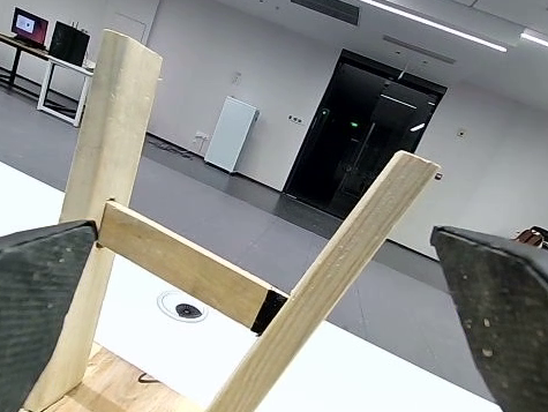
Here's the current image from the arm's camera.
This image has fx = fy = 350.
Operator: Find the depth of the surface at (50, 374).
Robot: approx. 22.2 cm
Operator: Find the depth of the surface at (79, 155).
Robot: approx. 19.7 cm
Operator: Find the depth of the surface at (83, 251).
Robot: approx. 9.1 cm
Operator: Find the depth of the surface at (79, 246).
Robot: approx. 8.8 cm
